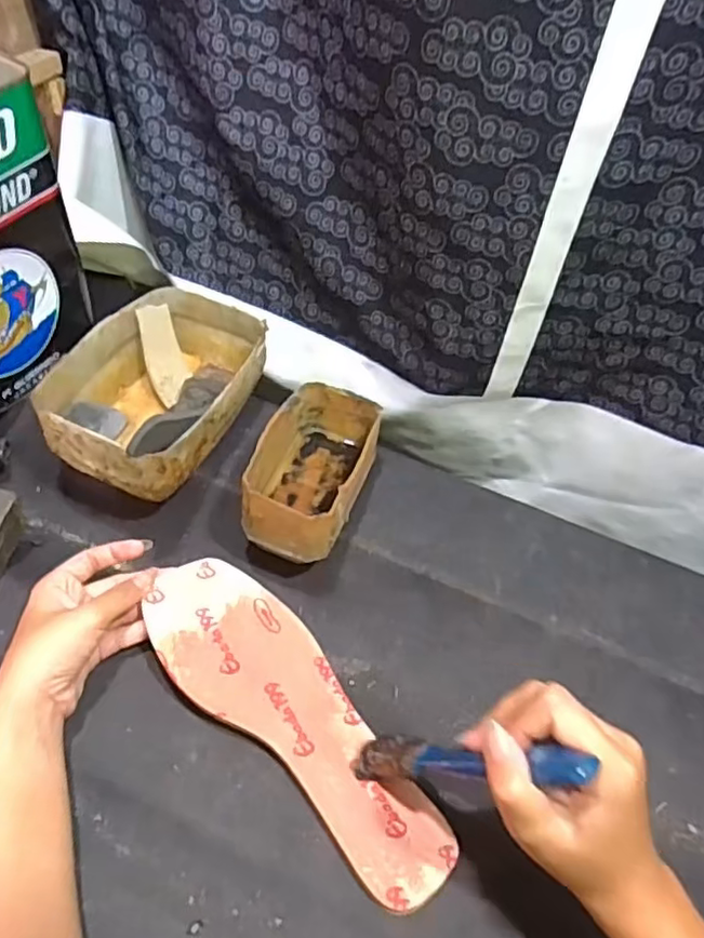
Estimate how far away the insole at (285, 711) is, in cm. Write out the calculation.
Endpoints: (160, 571), (447, 880)
Physical span ≈ 25.9 cm
Span in the image = √((447 − 160)² + (880 − 571)²) = 422 px
Focal length ≈ 680 px
Depth = focal length × physical span ÷ span in the image = 680 × 25.9 ÷ 422 = 41.7 cm
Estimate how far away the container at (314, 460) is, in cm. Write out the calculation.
Endpoints: (344, 389), (271, 552)
Physical span ≈ 13.6 cm
Span in the image = √((344 − 271)² + (552 − 389)²) = 179 px
Depth = focal length × physical span ÷ span in the image = 680 × 13.6 ÷ 179 = 51.7 cm
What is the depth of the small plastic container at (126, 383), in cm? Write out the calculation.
Endpoints: (218, 302), (81, 472)
Physical span ≈ 17.9 cm
Span in the image = √((218 − 81)² + (472 − 302)²) = 218 px
Depth = focal length × physical span ÷ span in the image = 680 × 17.9 ÷ 218 = 55.8 cm
